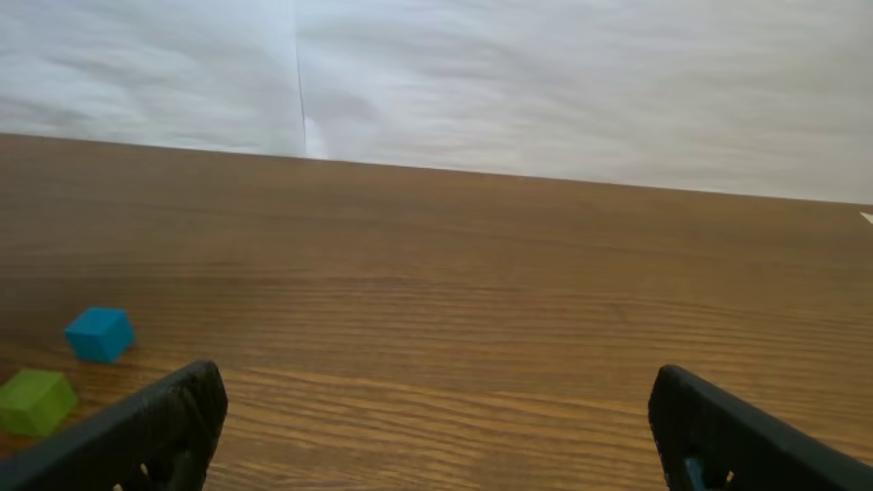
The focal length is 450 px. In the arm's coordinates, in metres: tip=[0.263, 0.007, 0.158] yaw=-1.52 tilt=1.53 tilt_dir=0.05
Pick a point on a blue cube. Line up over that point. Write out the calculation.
Blue cube: pixel (100, 334)
Where the gripper would land: below the image
Error right in the image: about -0.226 m
Error up in the image: about 0.159 m
Image right, in the arm's axes = (cos(yaw), sin(yaw)) = (cos(-1.52), sin(-1.52)) = (0.051, -0.999)
Image up, in the arm's axes = (-sin(yaw), cos(yaw)) = (0.999, 0.051)
Move = error right * image right + error up * image up = -0.226 * (0.051, -0.999) + 0.159 * (0.999, 0.051) = (0.147, 0.234) m
New position = tip + move = (0.263, 0.007) + (0.147, 0.234) = (0.410, 0.241) m
Length of the move = sqrt(0.147^2 + 0.234^2) = 0.276 m
Already lined up (within 0.02 m)? 0.276 >= 0.02, so no
